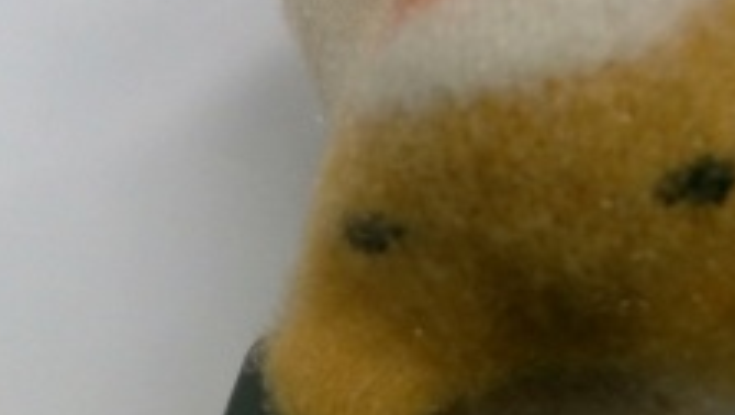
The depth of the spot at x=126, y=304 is 0.179 m.
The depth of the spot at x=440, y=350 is 0.064 m.
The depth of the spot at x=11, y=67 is 0.206 m.
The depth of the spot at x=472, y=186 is 0.057 m.
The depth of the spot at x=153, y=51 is 0.209 m.
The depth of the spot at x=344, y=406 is 0.067 m.
